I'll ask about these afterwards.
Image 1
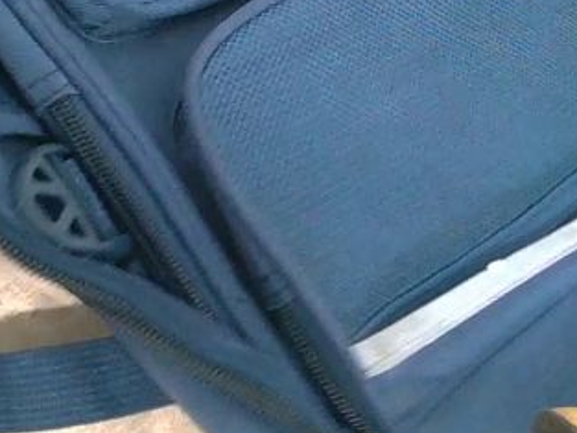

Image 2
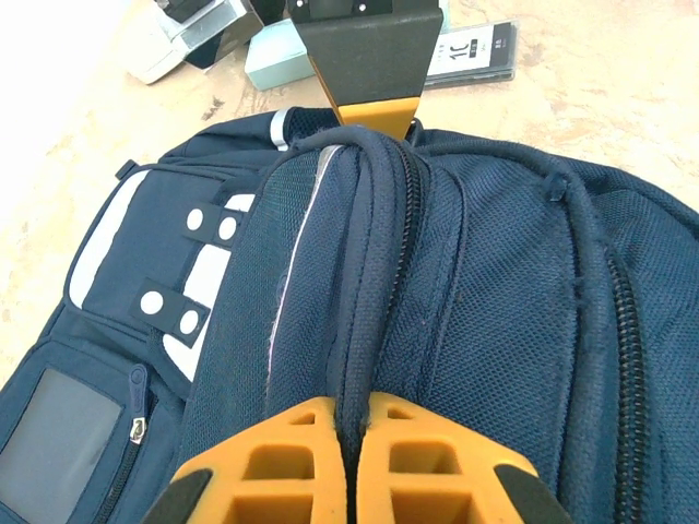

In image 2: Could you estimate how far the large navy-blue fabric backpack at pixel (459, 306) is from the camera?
10.5 cm, roughly.
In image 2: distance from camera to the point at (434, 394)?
It's roughly 10.0 cm from the lens.
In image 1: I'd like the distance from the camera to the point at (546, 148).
Depth: 26.2 cm.
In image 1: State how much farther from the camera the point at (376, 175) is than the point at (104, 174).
4.0 cm more distance.
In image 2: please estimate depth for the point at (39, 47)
The point at (39, 47) sits about 58.4 cm away.
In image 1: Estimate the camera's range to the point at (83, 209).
Approximately 17.8 cm.
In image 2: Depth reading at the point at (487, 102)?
32.0 cm, roughly.
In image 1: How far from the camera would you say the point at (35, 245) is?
Estimated at 16.9 cm.
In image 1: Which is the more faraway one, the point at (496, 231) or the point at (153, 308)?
The point at (496, 231) is the farther one.
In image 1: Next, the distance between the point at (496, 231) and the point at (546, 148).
Just about 4.4 cm.
